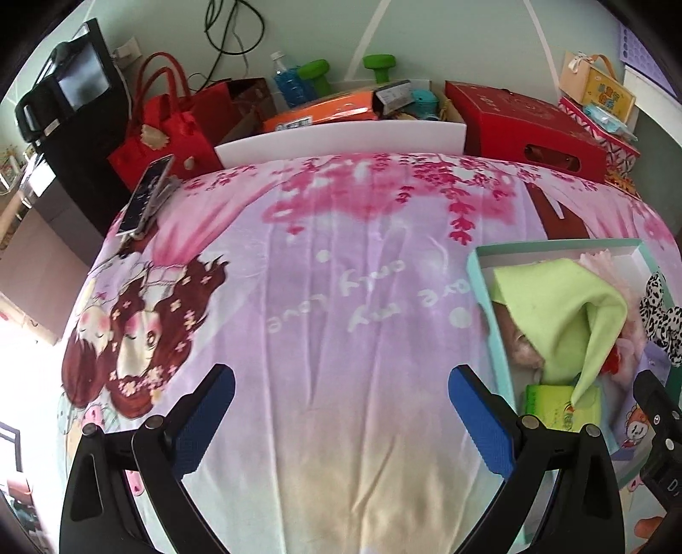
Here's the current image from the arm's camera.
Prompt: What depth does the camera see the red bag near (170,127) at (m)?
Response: Approx. 0.343 m.

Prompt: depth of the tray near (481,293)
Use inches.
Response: Approx. 7.1 in.

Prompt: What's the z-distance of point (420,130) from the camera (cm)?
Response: Approx. 31.3 cm.

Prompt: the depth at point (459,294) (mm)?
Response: Approx. 202 mm.

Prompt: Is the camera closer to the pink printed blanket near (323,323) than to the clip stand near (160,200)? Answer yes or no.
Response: Yes.

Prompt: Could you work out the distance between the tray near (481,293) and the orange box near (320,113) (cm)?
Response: Approx. 35.5 cm.

